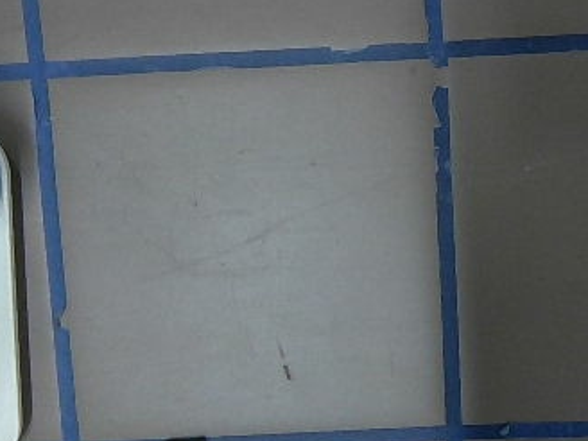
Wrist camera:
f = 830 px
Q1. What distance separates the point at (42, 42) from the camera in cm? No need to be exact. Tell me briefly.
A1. Roughly 51 centimeters.

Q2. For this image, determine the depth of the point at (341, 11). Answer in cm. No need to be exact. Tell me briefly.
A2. It's roughly 49 centimeters from the lens.

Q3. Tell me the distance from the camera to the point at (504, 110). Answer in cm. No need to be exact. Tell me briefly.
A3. 48 centimeters, roughly.

